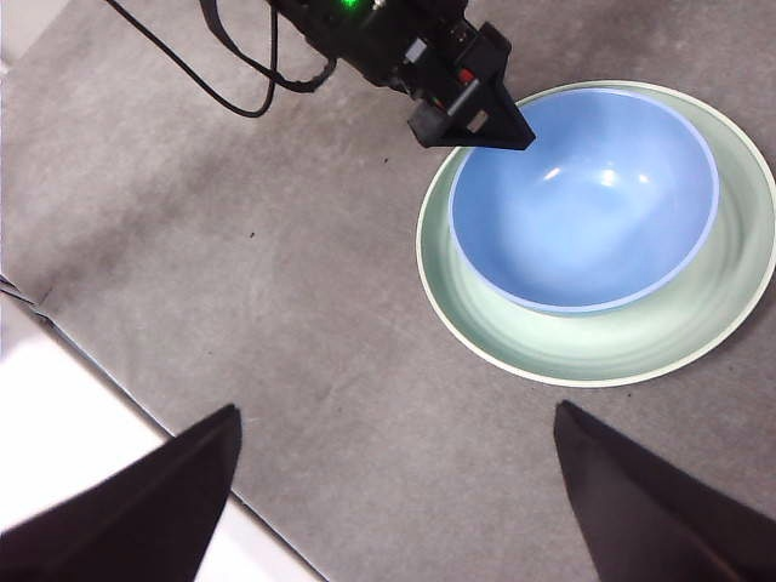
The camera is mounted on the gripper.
Input: How far is the blue bowl at <582, 200> beyond where the jaws currently end, along the gripper axis? In centimeters, please.
Output: Something like 24.7 cm.
Input: From where this photo was taken, how far away is the green plate at <606, 346>? In centimeters, please.
Output: It's 31.1 cm away.
Input: How much do the fingers need to go left or right to get in line with the blue bowl at <582, 200>? In centimeters, please.
Output: Estimate: 11.9 cm to the right.
Input: Relative to the TCP, is the green plate at <606, 346> off to the right? Yes or no?
Output: Yes
